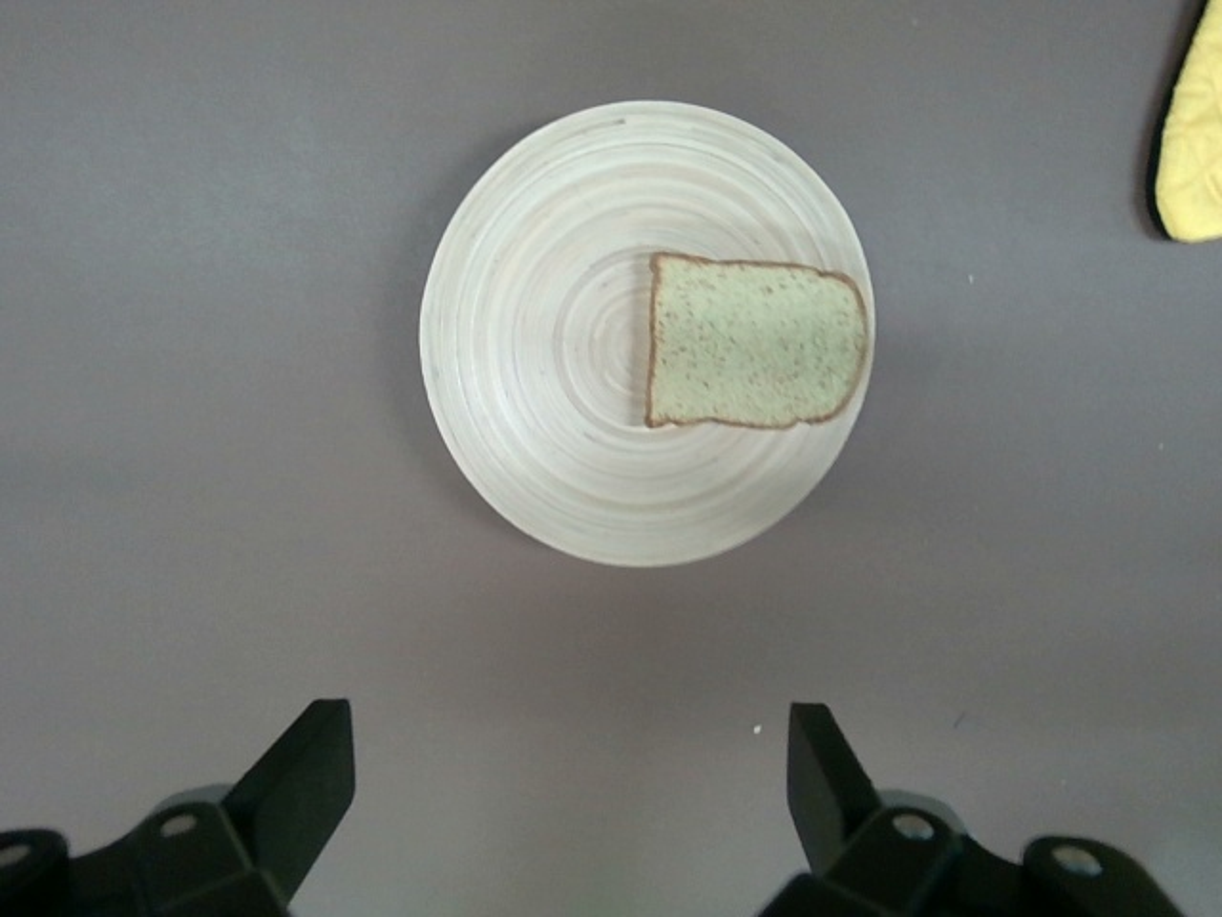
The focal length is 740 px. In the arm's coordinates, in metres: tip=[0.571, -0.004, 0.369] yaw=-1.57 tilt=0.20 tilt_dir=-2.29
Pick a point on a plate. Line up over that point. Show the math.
Plate: pixel (537, 365)
Where the gripper would land: (524, 447)
Gap right in the picture ≈ 0.011 m
Gap up in the picture ≈ 0.055 m
Picture right, in the arm's axes = (cos(yaw), sin(yaw)) = (cos(-1.57), sin(-1.57)) = (0.001, -1.000)
Picture up, in the arm's axes = (-sin(yaw), cos(yaw)) = (1.000, 0.001)
Move = gap right × picture right + gap up × picture up = 0.011 × (0.001, -1.000) + 0.055 × (1.000, 0.001) = (0.055, -0.011) m
Target = tip + move = (0.571, -0.004) + (0.055, -0.011) = (0.626, -0.015) m
Length of the move = √(0.055² + (-0.011)²) = 0.056 m
Lined up already (within 0.02 m)? 0.056 ≥ 0.02, so no
